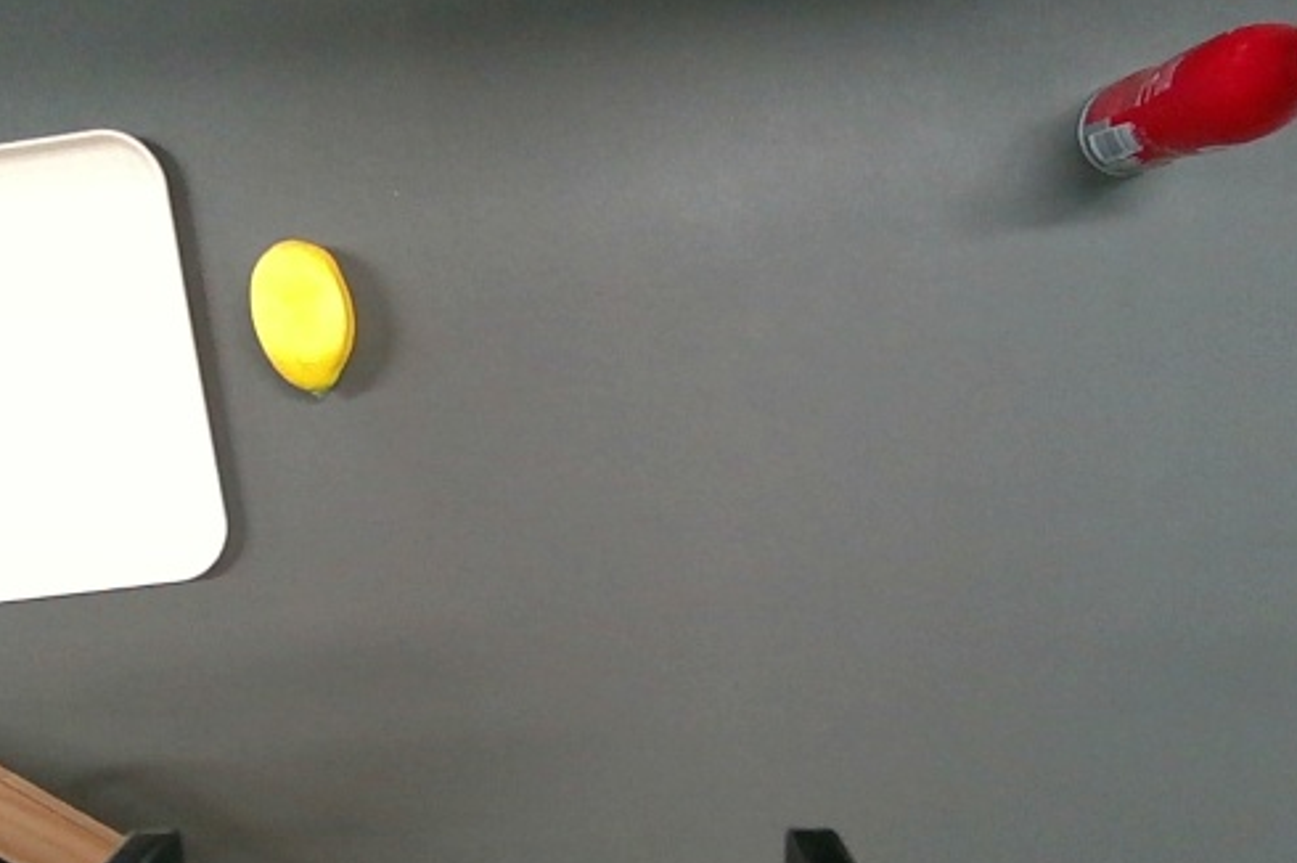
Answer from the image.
Which half of the frame is the better place to drop a tool that must not touch the lemon, left or right?
Right.

If the gripper ignored the item closer to the image's top edge, which of the bottle @ (1210, 96) or the lemon would it pick?
The lemon.

A tight bounding box around the lemon must grow to also include the bottle @ (1210, 96). Which side edge has to be pushed outward, the right or left one?
Right.

Moving sideways at a steady speed, the bottle @ (1210, 96) would exit the picture slowest by heading which way, right or left?
Left.

